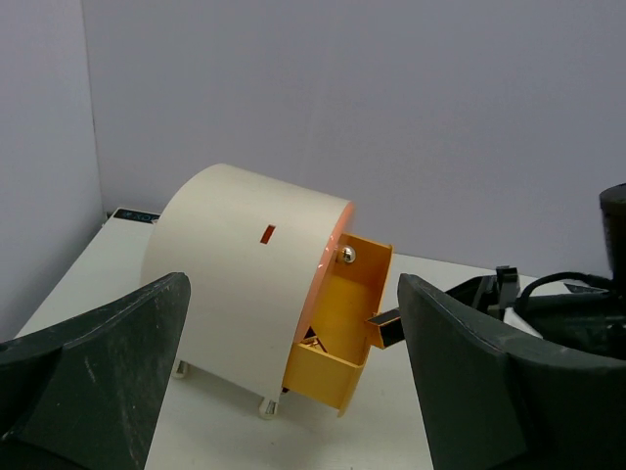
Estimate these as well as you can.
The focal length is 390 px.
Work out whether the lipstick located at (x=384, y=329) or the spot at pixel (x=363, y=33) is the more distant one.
spot at pixel (x=363, y=33)
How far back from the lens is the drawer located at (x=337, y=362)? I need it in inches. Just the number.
13.6
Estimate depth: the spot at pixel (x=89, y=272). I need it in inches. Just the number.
23.9
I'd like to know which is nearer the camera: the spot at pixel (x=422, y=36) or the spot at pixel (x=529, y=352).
spot at pixel (x=529, y=352)
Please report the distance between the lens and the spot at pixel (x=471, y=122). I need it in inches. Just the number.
26.4
